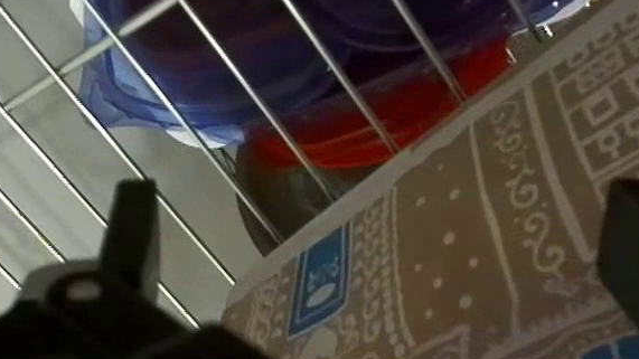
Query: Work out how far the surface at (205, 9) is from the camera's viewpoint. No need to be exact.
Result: Relative to the camera, the surface at (205, 9) sits at a depth of 452mm.
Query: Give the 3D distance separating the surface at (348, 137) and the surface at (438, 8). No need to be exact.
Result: Going straight from the surface at (348, 137) to the surface at (438, 8) covers 118mm.
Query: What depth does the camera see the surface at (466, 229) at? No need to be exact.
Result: Looking through the camera, the surface at (466, 229) is about 232mm away.
